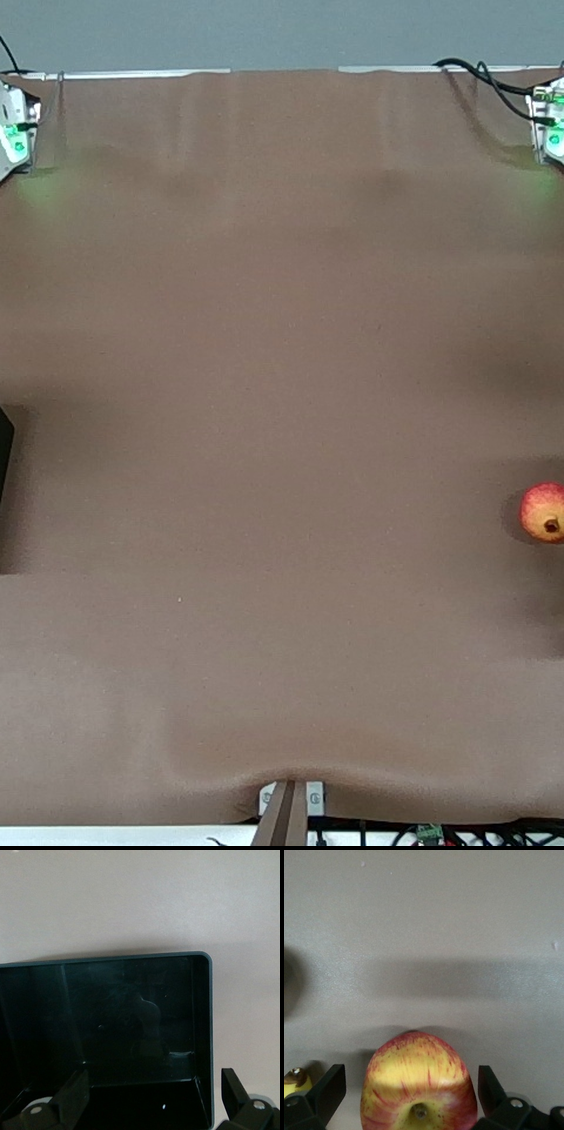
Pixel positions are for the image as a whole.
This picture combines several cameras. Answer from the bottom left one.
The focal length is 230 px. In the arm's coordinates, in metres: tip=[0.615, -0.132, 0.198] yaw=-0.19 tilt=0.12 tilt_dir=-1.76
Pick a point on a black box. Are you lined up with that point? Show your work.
Black box: at (207, 1024)
Going straight down, the gripper lands at: (161, 998)
Offset right in the image ≈ 0.060 m
Offset up in the image ≈ -0.013 m
Image right, in the arm's axes = (cos(yaw), sin(yaw)) = (cos(-0.19), sin(-0.19)) = (0.982, -0.189)
Image up, in the arm's axes = (-sin(yaw), cos(yaw)) = (0.189, 0.982)
Move = offset right × image right + offset up × image up = 0.060 × (0.982, -0.189) + (-0.013) × (0.189, 0.982) = (0.056, -0.024) m
New position = tip + move = (0.615, -0.132) + (0.056, -0.024) = (0.671, -0.156) m
Length of the move = √(0.056² + (-0.024)²) = 0.061 m
Lined up (within 0.02 m)? 0.061 ≥ 0.02, so no
